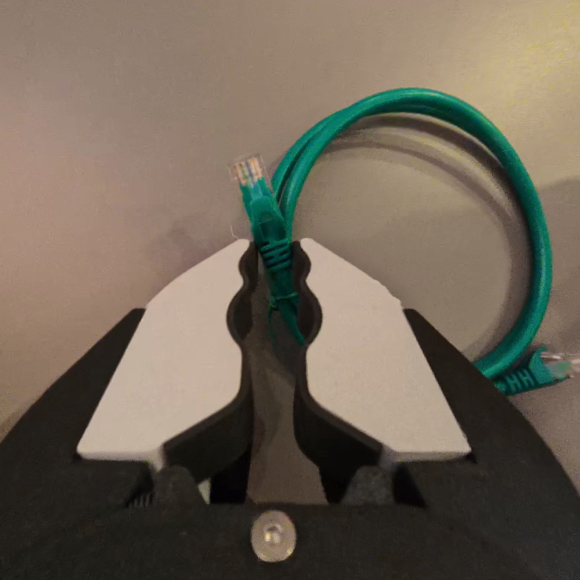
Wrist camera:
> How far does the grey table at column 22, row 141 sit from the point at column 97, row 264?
Close to 55 mm.
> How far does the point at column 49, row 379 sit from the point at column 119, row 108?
Close to 109 mm.
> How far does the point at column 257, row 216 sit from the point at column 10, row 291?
Close to 99 mm.
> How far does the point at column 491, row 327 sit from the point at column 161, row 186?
Close to 156 mm.
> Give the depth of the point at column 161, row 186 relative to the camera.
148 mm or so.
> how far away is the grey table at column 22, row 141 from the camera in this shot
The grey table at column 22, row 141 sits about 138 mm away.
